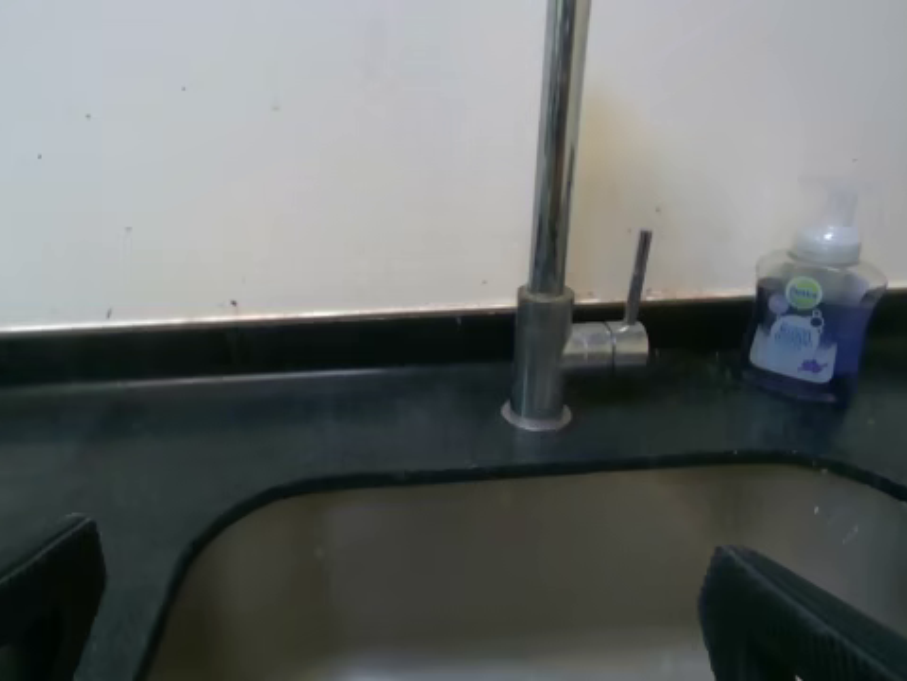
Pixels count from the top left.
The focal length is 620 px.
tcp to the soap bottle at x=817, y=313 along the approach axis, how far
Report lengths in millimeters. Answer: 324 millimeters from the fingertips.
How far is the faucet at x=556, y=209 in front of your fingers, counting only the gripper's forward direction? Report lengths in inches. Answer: About 11.8 inches, forward only.
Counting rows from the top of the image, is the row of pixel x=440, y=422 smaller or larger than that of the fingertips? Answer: The row number is smaller for pixel x=440, y=422.
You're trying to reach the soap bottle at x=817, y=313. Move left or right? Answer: Right.
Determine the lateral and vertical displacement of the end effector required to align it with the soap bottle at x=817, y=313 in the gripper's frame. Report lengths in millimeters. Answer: Go 284 millimeters right and 106 millimeters down.
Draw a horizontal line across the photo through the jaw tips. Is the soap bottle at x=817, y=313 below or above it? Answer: The soap bottle at x=817, y=313 appears above the jaw tips in the photo.
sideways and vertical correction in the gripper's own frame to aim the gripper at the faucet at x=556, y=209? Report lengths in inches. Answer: Move 3.4 inches right and 1.1 inches down.
